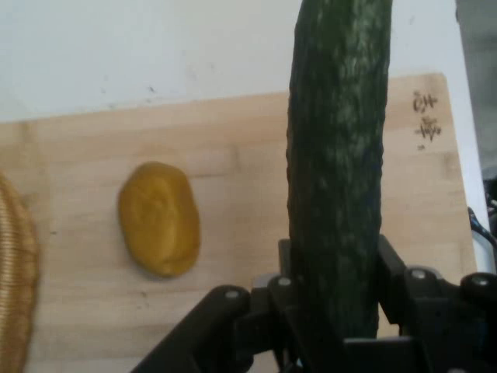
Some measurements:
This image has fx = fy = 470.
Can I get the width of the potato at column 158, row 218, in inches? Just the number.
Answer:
2.5
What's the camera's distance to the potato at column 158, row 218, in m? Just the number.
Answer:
0.344
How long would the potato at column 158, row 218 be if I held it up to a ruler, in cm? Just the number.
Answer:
9.0
